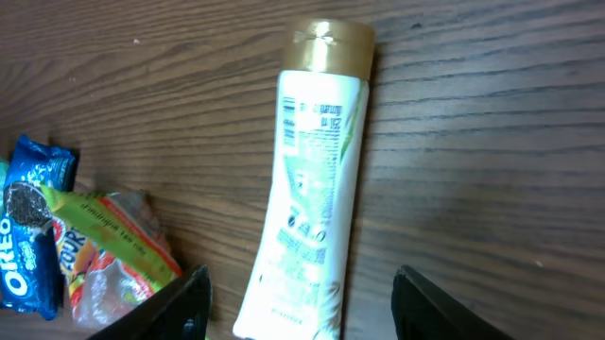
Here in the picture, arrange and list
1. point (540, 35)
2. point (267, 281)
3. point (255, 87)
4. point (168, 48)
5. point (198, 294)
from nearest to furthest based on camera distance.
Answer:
point (198, 294) < point (540, 35) < point (267, 281) < point (255, 87) < point (168, 48)

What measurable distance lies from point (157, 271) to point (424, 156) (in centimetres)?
19.8

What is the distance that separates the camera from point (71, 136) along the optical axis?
0.312m

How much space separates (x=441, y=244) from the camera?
0.567 ft

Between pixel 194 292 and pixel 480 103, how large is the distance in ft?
0.527

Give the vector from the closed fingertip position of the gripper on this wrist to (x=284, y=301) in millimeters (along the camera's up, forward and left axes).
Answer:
(-46, 90, 9)

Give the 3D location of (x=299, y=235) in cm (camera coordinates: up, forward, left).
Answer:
(-3.8, 17.5, 0.0)

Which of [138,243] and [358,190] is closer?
[358,190]

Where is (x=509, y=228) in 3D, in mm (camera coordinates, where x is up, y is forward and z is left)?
(-31, 158, -110)

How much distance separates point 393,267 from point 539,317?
74 mm

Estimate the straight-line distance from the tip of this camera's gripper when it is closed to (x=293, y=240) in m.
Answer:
0.083

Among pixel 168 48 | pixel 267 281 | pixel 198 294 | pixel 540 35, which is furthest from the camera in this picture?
pixel 168 48

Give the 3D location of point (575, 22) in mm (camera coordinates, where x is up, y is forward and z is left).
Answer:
(68, 142, -128)

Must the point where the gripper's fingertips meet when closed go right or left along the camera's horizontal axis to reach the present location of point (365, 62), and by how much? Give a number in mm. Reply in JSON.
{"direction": "right", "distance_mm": 33}

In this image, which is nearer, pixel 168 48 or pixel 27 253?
pixel 168 48

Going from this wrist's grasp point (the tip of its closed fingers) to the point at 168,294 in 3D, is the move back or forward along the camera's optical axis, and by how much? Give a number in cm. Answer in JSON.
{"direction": "back", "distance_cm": 2.3}

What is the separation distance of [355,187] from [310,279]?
0.061m

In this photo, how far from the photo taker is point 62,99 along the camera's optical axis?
1.028 ft

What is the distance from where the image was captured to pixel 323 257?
0.568 ft

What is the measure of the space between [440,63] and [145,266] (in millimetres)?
229

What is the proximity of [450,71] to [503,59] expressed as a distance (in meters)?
0.024

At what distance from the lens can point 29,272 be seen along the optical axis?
1.007 ft

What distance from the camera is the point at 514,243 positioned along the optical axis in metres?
0.158

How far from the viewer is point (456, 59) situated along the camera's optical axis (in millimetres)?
163

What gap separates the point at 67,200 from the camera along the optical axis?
201 millimetres

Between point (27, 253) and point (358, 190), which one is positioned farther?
point (27, 253)

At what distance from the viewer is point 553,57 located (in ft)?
0.479
